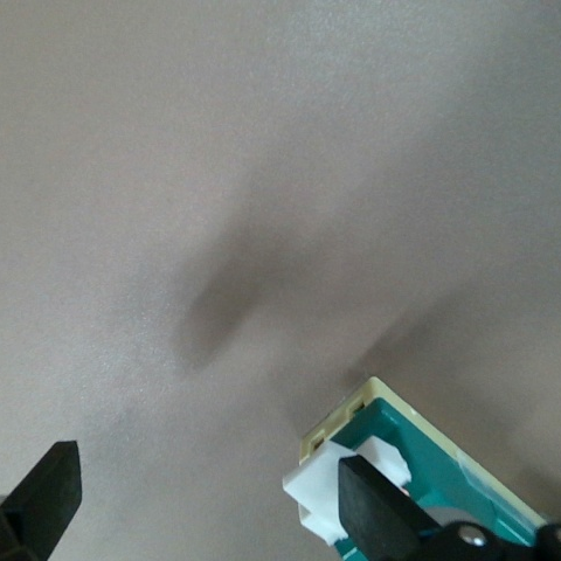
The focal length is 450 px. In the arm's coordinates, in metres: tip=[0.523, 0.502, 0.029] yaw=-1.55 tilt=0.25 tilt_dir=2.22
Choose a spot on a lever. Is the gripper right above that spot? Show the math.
Lever: pixel (317, 489)
Where the gripper would land: (231, 406)
Gap right in the picture ≈ 0.037 m
Gap up in the picture ≈ -0.005 m
Picture right, in the arm's axes = (cos(yaw), sin(yaw)) = (cos(-1.55), sin(-1.55)) = (0.021, -1.000)
Picture up, in the arm's axes = (-sin(yaw), cos(yaw)) = (1.000, 0.021)
Move = gap right * picture right + gap up * picture up = 0.037 * (0.021, -1.000) + (-0.005) * (1.000, 0.021) = (-0.004, -0.037) m
New position = tip + move = (0.523, 0.502) + (-0.004, -0.037) = (0.519, 0.465) m
Length of the move = sqrt((-0.004)^2 + (-0.037)^2) = 0.037 m
Lined up (within 0.02 m)? 0.037 >= 0.02, so no
